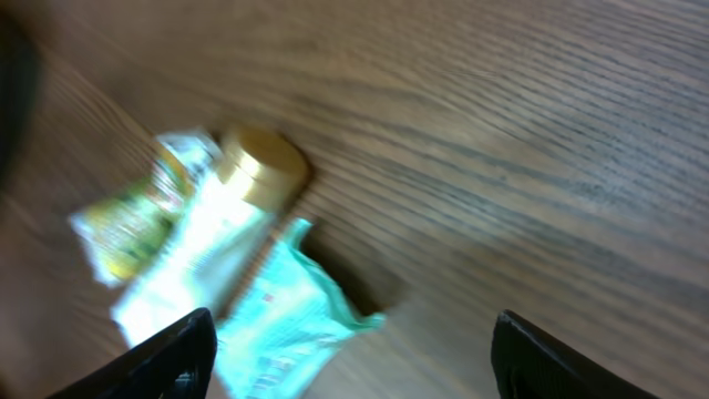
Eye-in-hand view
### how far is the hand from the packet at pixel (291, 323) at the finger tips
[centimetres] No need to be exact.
11

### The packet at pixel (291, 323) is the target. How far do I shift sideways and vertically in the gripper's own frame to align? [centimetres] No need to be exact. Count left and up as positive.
3, -7

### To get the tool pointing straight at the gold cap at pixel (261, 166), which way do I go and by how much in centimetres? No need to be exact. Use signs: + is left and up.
5, 1

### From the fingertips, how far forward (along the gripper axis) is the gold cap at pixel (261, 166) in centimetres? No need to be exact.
11

